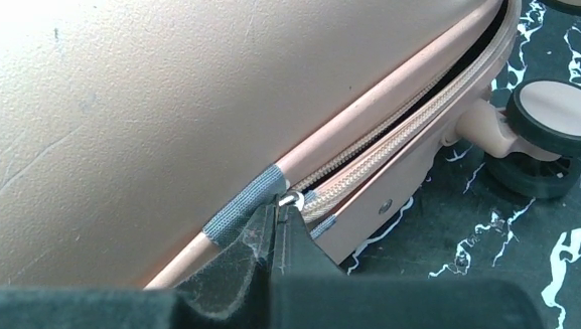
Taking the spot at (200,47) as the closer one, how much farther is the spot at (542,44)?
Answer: roughly 20.6 cm
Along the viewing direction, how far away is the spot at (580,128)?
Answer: roughly 22.4 cm
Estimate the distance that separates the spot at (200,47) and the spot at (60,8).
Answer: roughly 3.4 cm
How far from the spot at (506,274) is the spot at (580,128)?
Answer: roughly 8.8 cm
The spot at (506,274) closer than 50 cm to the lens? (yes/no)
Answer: yes
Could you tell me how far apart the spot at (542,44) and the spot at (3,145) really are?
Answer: roughly 35.1 cm
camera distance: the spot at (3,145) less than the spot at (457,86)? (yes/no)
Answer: yes
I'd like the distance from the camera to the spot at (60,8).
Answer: roughly 10.1 cm
